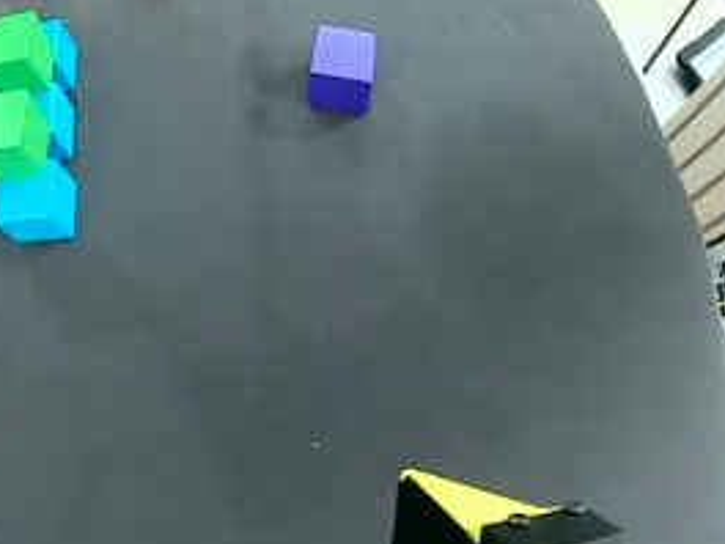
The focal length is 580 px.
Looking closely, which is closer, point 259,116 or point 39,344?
point 39,344

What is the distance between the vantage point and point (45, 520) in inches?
8.41

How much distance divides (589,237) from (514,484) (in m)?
0.12

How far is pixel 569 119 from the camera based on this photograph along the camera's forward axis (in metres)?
0.30

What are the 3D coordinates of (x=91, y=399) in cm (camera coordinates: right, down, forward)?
(-11.8, 5.8, 23.3)

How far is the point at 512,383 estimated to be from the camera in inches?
10.19

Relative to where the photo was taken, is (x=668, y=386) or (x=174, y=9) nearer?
(x=668, y=386)

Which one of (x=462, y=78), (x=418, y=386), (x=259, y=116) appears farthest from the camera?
(x=462, y=78)

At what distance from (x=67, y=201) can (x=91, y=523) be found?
0.15m

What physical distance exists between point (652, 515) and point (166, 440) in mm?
242

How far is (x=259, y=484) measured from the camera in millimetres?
232

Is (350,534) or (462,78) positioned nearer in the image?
(350,534)

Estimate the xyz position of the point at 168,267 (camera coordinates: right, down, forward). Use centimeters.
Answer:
(-8.8, -0.2, 25.4)

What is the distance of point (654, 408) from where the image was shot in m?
0.26

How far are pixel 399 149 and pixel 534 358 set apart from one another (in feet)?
0.39

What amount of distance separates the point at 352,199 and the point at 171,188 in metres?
0.09

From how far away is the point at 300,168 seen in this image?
0.28 m

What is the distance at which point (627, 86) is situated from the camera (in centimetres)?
31.7

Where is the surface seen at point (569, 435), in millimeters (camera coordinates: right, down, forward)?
(102, 74, 255)

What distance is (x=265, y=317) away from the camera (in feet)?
0.83

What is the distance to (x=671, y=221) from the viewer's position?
0.29 m

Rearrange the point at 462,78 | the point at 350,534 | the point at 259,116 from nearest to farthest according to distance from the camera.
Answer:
the point at 350,534 → the point at 259,116 → the point at 462,78
